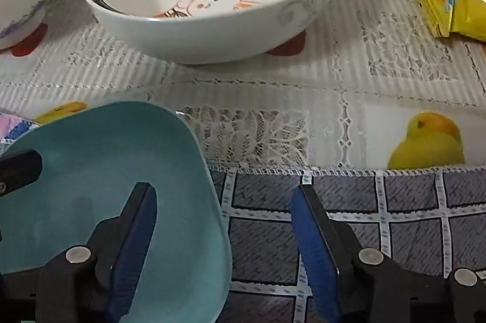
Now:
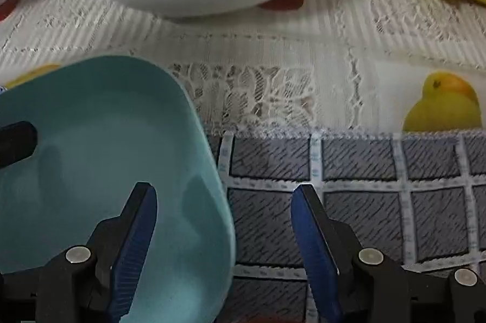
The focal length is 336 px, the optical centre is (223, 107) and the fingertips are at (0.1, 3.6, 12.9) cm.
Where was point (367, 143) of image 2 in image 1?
[353, 180]
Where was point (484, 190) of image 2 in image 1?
[460, 221]
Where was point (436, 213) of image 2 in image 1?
[412, 241]
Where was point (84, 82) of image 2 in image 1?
[105, 123]
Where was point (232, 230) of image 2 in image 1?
[230, 251]
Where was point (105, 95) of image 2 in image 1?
[127, 135]
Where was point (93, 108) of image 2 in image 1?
[116, 146]
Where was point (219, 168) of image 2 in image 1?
[223, 199]
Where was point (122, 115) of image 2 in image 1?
[142, 153]
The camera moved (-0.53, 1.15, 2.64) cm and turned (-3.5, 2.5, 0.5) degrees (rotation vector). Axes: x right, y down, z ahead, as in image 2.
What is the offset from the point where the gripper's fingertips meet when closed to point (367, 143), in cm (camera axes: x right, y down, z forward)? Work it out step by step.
Same point in image 1: (353, 180)
Lens distortion: significant, but it mostly cancels in the depth
Without the rotation = (353, 180) rotated by (3.5, -2.5, -0.5) degrees = (336, 157)
Disparity in x = 336 - 367 = -31 px
Pixels from centre = 336 - 223 = 113 px
Depth = (focal length * move right - pixels from centre * move ahead) / disparity = (336 * (-0.53) - 113 * 2.64) / (-31) = (-178.08 - 298.32) / (-31) = -476.4 / (-31) = 15.4 cm
Right of the camera ~ 7.1 cm
Down from the camera ~ 1.8 cm
From the fingertips = (right, down, depth) - fingertips = (7.1, 1.8, 15.4) - (0.1, 3.6, 12.9) = (7.0, -1.8, 2.5) cm
Between the fingers? no
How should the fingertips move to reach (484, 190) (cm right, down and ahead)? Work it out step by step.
Same point in image 1: (460, 221)
Lens distortion: too large to triangulate
Depth by eye ~ 13.0 cm
Right of the camera ~ 13.5 cm
Down from the camera ~ 4.3 cm
From the fingertips = (right, down, depth) - fingertips = (13.5, 4.3, 13.0) - (0.1, 3.6, 12.9) = (13.4, 0.7, 0.1) cm
Between the fingers? no
